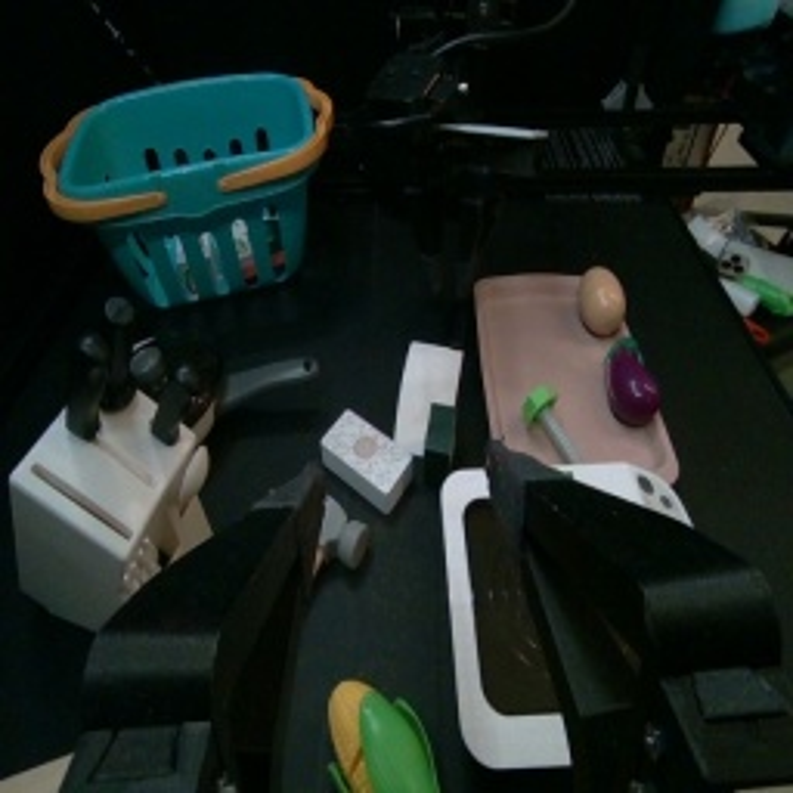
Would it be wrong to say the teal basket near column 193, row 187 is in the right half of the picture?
Yes

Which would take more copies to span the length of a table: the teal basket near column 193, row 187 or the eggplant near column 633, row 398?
The eggplant

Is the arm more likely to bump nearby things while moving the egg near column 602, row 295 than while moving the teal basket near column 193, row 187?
No

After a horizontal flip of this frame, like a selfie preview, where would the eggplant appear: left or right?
Left

